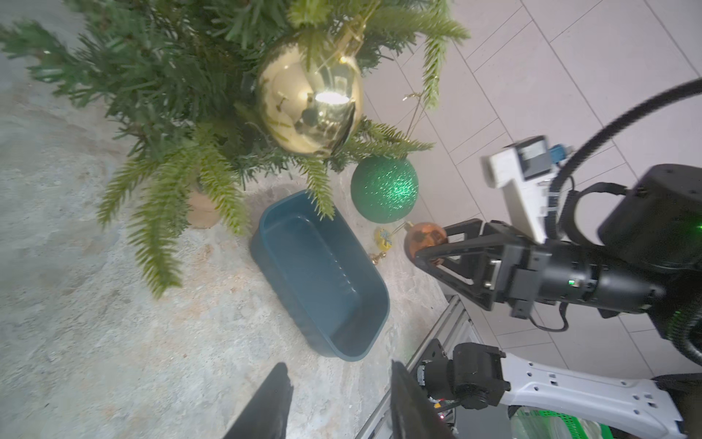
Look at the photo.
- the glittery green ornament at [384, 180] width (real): 54 millimeters
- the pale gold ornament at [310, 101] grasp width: 53 millimeters
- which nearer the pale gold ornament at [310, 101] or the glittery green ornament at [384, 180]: The pale gold ornament
